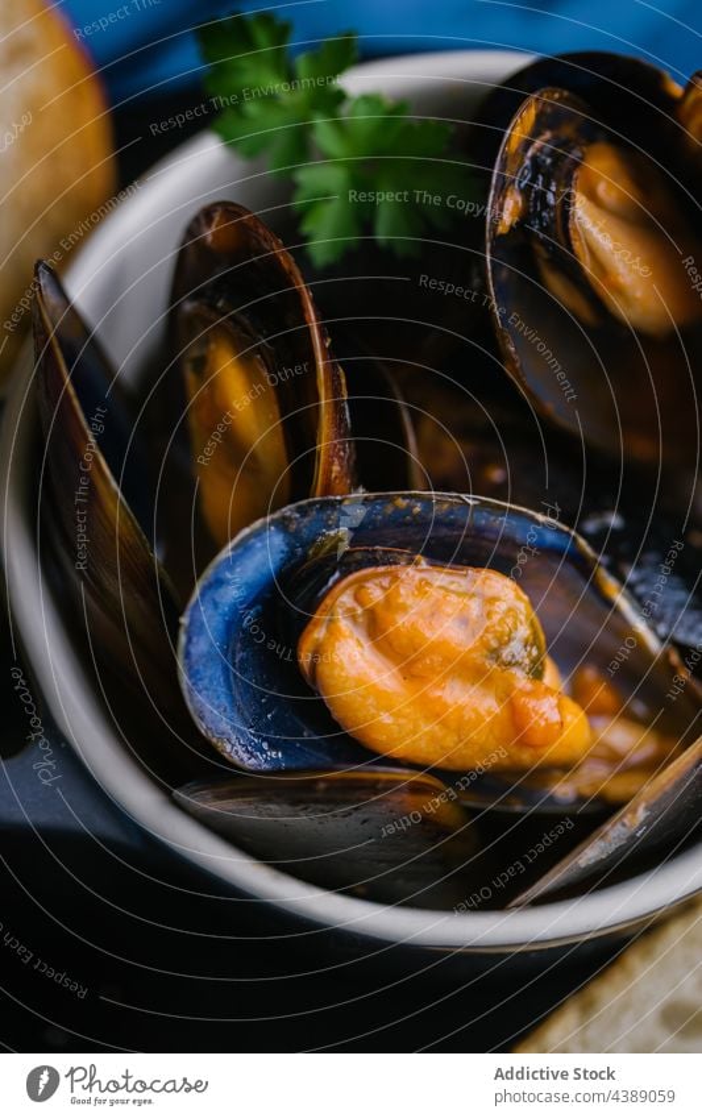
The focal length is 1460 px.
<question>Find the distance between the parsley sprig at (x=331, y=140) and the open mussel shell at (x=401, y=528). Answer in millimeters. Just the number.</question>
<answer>50</answer>
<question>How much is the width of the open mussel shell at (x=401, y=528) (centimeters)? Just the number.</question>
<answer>3.8</answer>
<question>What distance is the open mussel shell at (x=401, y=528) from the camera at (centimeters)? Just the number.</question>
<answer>17.1</answer>
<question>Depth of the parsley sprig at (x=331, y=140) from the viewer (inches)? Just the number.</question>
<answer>7.1</answer>
